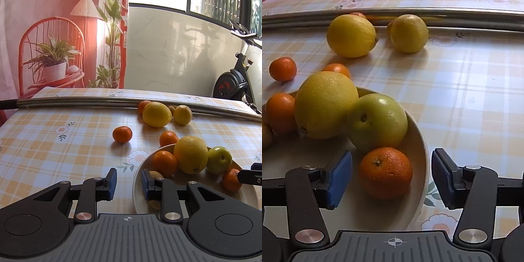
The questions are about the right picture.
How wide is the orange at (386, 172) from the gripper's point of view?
It's about 3.6 cm across.
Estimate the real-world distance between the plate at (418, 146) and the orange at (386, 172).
3.3 cm
